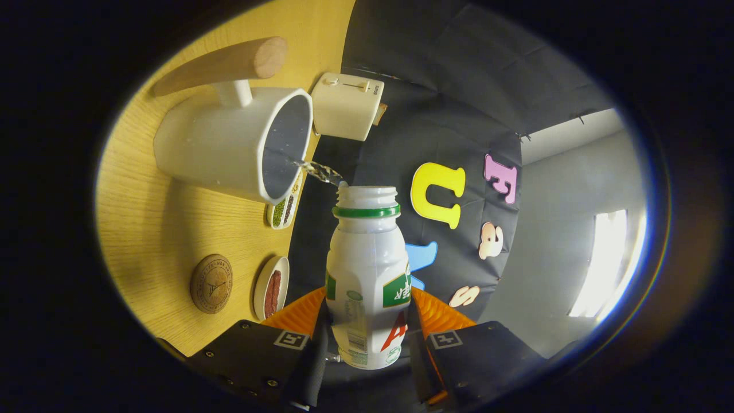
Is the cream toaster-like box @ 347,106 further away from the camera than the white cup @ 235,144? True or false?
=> true
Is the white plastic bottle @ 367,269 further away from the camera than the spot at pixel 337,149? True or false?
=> false
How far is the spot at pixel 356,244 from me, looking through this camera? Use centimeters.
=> 9.7 centimeters
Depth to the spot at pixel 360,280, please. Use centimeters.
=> 9.4 centimeters
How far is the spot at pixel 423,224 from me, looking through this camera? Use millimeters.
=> 887 millimeters
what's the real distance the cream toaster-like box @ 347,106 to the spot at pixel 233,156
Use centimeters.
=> 52.3 centimeters
